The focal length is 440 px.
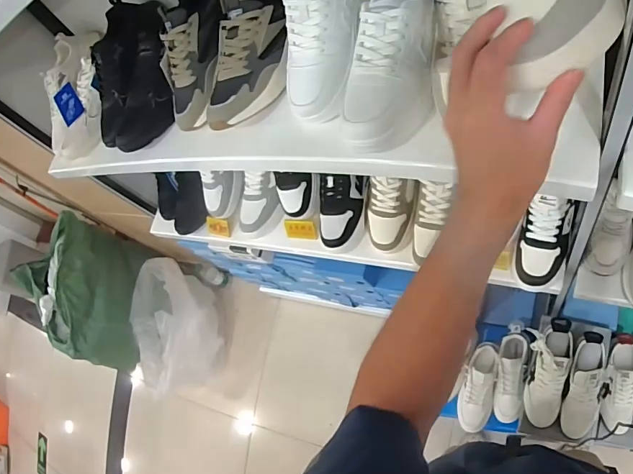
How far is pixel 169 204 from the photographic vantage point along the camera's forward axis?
1166 mm

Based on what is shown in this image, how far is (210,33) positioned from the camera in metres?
0.607

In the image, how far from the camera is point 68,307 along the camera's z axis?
4.728 ft

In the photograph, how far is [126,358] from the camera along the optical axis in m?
1.714

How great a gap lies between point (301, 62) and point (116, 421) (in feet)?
7.417

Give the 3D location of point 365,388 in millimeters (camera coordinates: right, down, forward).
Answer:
(41, 135, 379)

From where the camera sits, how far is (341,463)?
1.095 ft

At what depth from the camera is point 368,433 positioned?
359 mm

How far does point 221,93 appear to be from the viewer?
0.589 m

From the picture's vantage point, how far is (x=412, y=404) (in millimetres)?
363

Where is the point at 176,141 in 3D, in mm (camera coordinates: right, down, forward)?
(-242, -161, 704)

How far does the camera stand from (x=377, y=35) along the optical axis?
18.57 inches

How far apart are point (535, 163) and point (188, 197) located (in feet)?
3.135

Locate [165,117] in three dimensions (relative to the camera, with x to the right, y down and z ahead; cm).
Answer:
(-25.8, -19.6, 67.9)
